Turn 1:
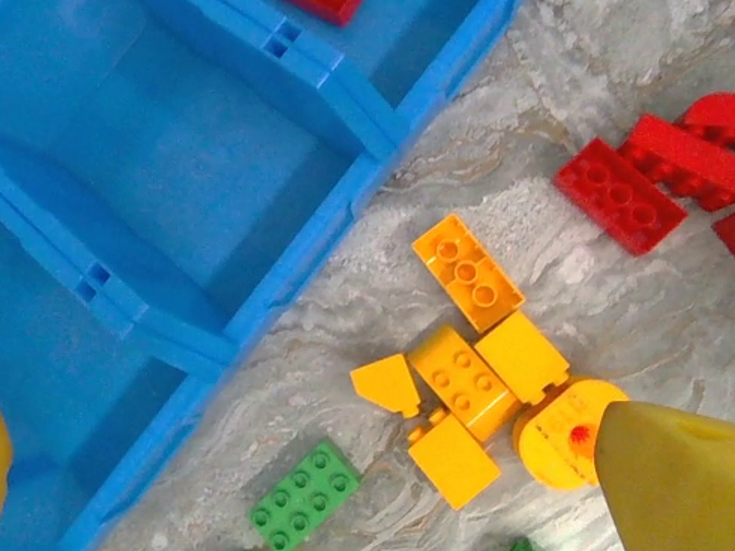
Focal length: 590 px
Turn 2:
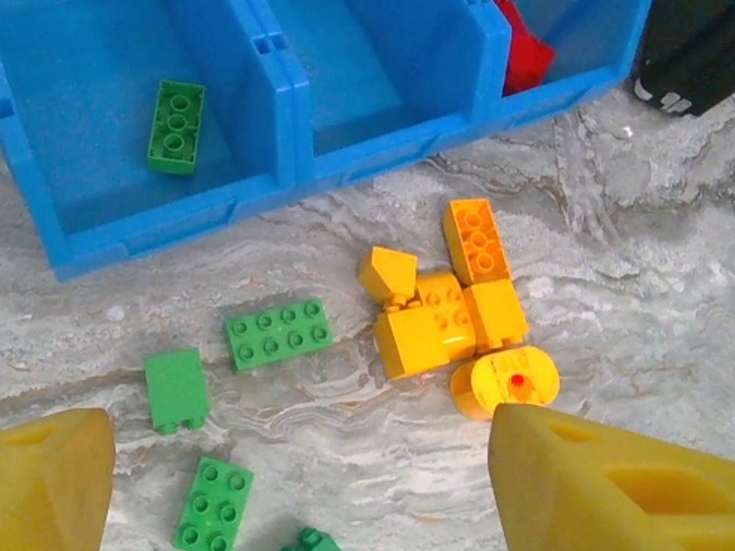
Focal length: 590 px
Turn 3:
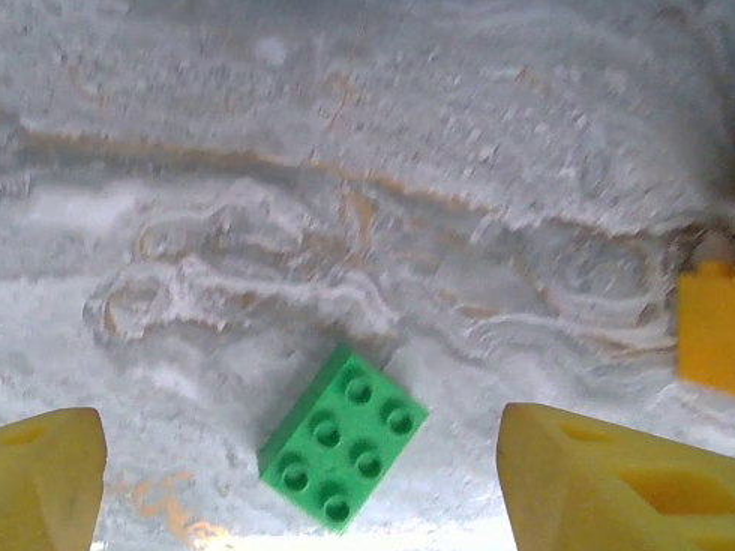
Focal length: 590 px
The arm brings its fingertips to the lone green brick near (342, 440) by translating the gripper 14 mm to the right, 66 mm down and 63 mm forward.
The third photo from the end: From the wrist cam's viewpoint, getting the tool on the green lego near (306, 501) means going down.
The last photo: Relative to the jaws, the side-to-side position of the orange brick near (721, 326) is 142 mm to the right.
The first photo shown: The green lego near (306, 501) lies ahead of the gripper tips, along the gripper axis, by 165 mm.
